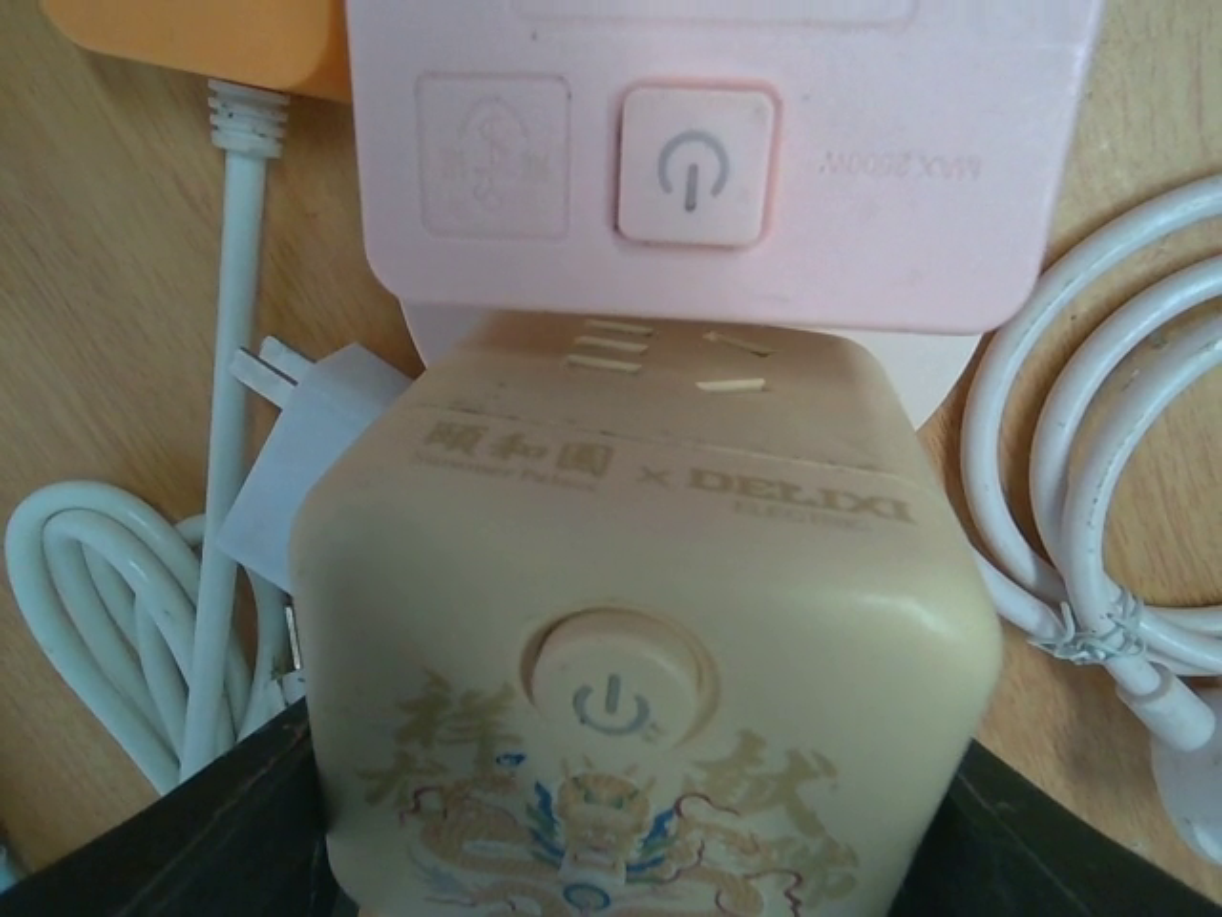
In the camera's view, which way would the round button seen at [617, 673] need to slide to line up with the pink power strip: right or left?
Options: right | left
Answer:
right
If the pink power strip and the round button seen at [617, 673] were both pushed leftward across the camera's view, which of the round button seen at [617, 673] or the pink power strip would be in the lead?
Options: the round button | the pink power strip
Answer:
the round button
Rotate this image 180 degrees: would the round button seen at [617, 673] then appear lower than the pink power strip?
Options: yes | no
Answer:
no
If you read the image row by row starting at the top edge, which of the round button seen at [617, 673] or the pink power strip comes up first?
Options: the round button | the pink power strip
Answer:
the pink power strip
